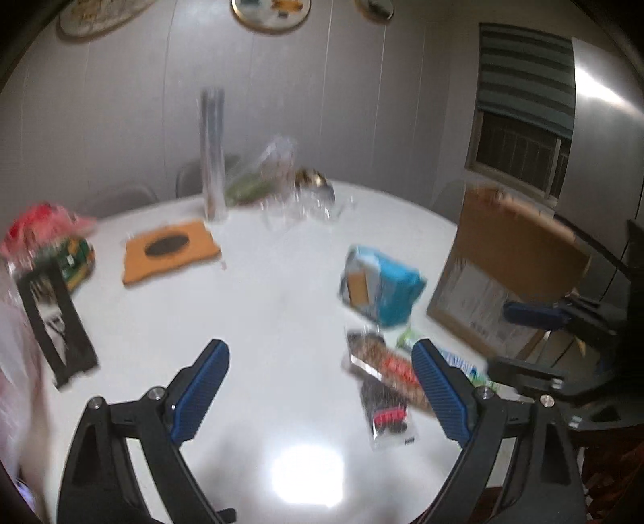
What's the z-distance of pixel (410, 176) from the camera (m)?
1.751 m
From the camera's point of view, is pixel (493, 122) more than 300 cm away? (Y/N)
N
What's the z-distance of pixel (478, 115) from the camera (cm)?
138.6 cm
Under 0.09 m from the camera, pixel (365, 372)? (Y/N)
N
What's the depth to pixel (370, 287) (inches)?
11.4 in
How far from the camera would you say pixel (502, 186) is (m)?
1.472 m
